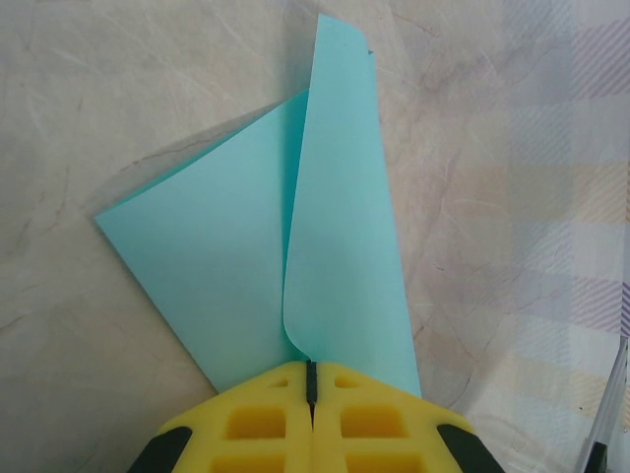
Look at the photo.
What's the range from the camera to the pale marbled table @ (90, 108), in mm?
60

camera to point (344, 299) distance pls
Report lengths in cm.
10.0

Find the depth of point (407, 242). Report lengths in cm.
12.7

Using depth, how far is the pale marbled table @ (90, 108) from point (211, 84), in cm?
2.3

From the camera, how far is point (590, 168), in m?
0.315

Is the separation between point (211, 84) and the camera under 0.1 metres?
yes

